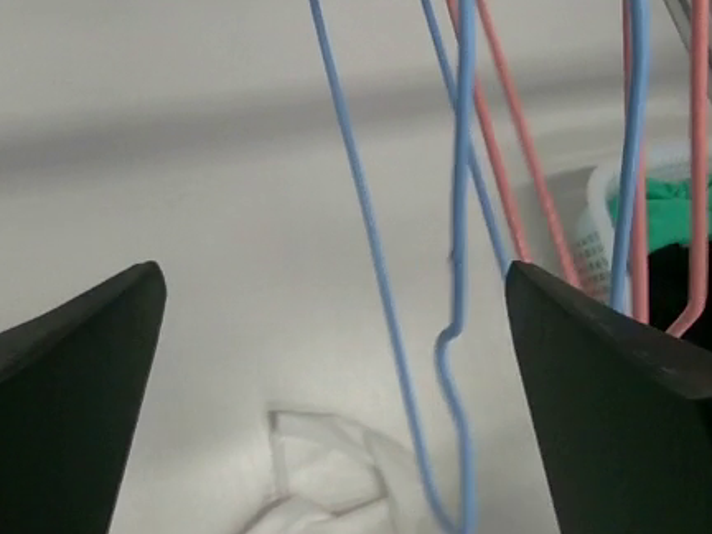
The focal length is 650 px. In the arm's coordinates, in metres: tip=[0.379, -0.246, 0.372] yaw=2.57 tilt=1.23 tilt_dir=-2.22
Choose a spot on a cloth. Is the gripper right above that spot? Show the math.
Cloth: at (348, 524)
Where the gripper would land: (237, 377)
Error right in the image ≈ 0.087 m
Error up in the image ≈ -0.104 m
Image right, in the arm's axes = (cos(yaw), sin(yaw)) = (cos(2.57), sin(2.57)) = (-0.841, 0.541)
Image up, in the arm's axes = (-sin(yaw), cos(yaw)) = (-0.541, -0.841)
Move = error right × image right + error up × image up = 0.087 × (-0.841, 0.541) + (-0.104) × (-0.541, -0.841) = (-0.017, 0.135) m
New position = tip + move = (0.379, -0.246) + (-0.017, 0.135) = (0.362, -0.111) m
Distance to move = √((-0.017)² + 0.135²) = 0.136 m
Lined up (within 0.02 m)? 0.136 ≥ 0.02, so no
